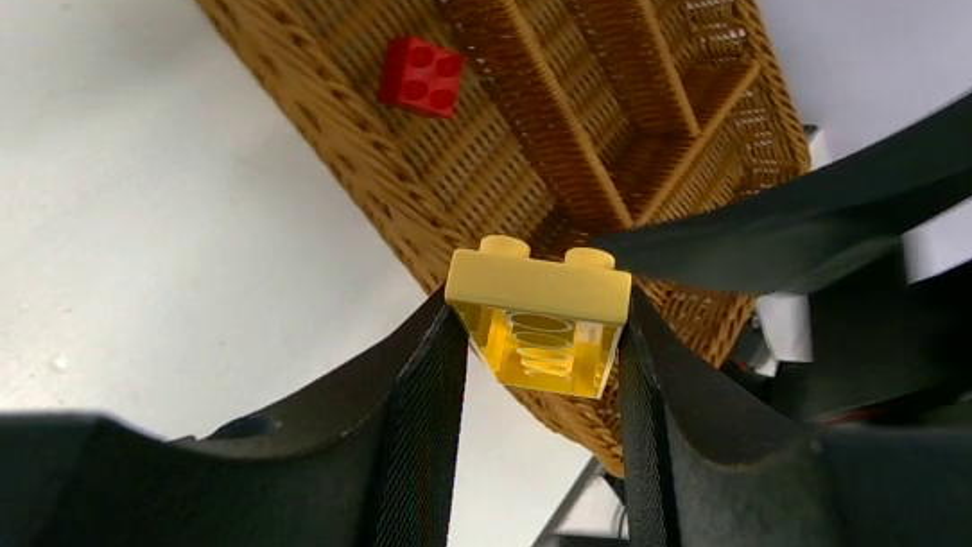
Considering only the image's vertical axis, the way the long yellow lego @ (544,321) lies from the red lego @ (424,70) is down.
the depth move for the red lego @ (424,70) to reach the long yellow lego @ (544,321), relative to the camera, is closer
